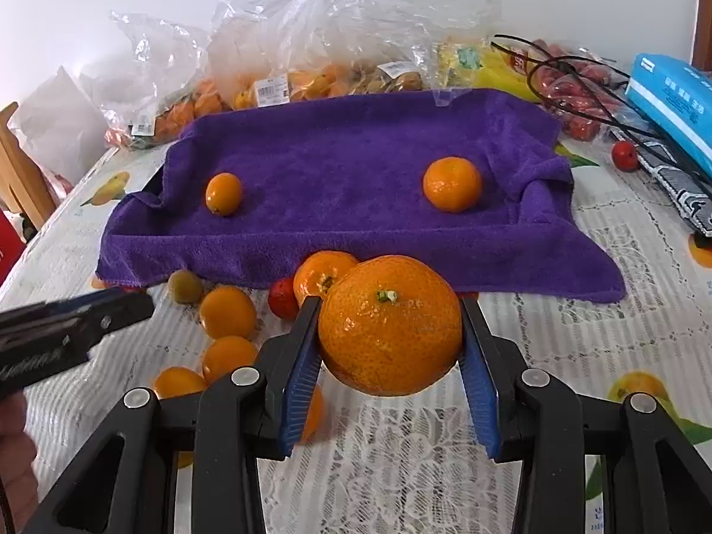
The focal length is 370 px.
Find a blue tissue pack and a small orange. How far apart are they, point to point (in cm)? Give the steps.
Blue tissue pack: pixel (700, 116), depth ≈ 24.0 cm
Small orange: pixel (451, 181), depth ≈ 25.0 cm
Offset in the image plane ≈ 24.7 cm
Depth offset = 25.0 − 24.0 = 1.0 cm
Total distance = √(offset in the image plane² + depth offset²) = √(24.7² + 1.0²) = 24.7 cm
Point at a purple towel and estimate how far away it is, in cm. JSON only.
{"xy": [331, 173], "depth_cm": 32.1}
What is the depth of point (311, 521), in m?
0.120
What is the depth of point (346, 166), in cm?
32.8
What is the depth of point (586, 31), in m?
0.450
